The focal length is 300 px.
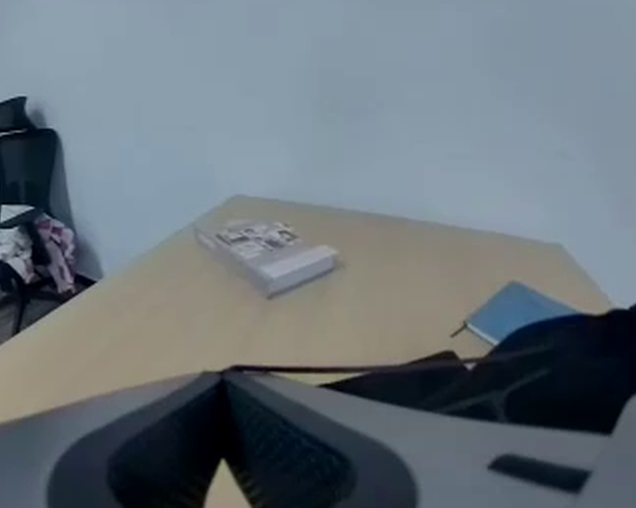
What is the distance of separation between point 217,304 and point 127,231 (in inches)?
39.56

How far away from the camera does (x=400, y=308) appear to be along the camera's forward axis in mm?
502

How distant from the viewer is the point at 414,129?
2.575ft

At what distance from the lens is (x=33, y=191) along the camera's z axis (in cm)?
103.1

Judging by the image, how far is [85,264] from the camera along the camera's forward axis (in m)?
1.34

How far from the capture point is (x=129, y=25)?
751mm

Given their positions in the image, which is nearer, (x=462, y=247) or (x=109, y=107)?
(x=462, y=247)

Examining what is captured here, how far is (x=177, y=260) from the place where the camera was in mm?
538

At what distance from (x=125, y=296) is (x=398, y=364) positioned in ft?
1.36

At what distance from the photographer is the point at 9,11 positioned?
0.72 m

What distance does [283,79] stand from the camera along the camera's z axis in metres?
0.78

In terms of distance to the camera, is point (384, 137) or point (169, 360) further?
point (384, 137)

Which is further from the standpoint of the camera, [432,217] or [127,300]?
[432,217]

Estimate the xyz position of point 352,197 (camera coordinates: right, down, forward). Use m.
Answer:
(0.102, -0.162, 0.897)

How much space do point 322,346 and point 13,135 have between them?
1789 millimetres

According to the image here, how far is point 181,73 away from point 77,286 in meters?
1.29

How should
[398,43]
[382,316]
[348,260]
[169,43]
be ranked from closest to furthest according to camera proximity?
[382,316] → [348,260] → [398,43] → [169,43]

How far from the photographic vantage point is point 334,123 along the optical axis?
0.82m

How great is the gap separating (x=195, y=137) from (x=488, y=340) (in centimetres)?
95.6

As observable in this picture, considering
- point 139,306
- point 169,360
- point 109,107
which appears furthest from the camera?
point 109,107

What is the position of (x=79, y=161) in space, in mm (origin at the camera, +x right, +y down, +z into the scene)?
(-1080, -430, 1055)

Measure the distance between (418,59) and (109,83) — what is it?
108.1 centimetres

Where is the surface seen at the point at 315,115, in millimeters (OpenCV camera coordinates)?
(9, -387, 814)
